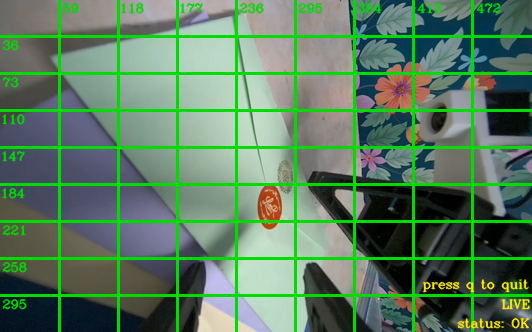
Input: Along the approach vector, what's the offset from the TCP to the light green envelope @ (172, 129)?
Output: The gripper's remaining advance to be level with the light green envelope @ (172, 129) is 2.6 cm.
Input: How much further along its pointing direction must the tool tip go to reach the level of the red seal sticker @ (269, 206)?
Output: The along-axis distance from the fingertips to the red seal sticker @ (269, 206) works out to 5.7 cm.
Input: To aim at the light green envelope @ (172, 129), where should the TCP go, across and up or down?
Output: The planar move that aligns the end effector with the light green envelope @ (172, 129) is 4.1 cm to the left and 6.3 cm up.
